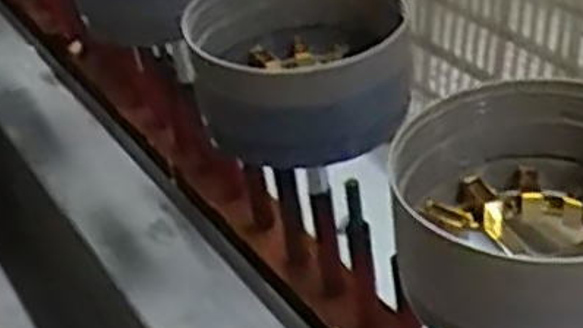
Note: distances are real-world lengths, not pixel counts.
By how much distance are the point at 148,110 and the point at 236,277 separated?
25.1 centimetres

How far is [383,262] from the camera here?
24.75 inches

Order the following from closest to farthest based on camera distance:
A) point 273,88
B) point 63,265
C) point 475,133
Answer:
point 475,133 → point 273,88 → point 63,265

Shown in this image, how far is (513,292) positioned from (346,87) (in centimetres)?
18.4

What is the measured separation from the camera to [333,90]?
1.740 ft

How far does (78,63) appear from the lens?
1169 mm

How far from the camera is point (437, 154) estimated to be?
0.466 meters

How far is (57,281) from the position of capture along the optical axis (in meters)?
1.355

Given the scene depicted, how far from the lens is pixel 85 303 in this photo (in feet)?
4.533

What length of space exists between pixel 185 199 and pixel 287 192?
0.522 feet

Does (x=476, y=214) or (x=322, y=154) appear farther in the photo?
(x=322, y=154)

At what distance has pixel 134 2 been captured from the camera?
73.5cm

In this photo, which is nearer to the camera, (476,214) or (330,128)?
(476,214)

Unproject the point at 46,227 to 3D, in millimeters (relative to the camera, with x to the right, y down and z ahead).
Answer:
(-325, 85, 1263)

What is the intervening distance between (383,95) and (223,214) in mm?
307

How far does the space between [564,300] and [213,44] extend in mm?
313

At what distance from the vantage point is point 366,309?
0.661m

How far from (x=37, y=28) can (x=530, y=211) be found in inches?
37.32

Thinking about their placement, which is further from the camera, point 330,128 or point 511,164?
point 330,128

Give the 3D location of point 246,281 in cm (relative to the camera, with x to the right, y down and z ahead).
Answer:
(-3.6, 9.6, 76.2)

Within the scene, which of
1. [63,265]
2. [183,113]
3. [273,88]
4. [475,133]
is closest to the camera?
[475,133]

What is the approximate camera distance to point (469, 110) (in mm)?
454

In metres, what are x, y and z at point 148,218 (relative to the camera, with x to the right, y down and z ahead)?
(-0.129, 0.050, 0.854)
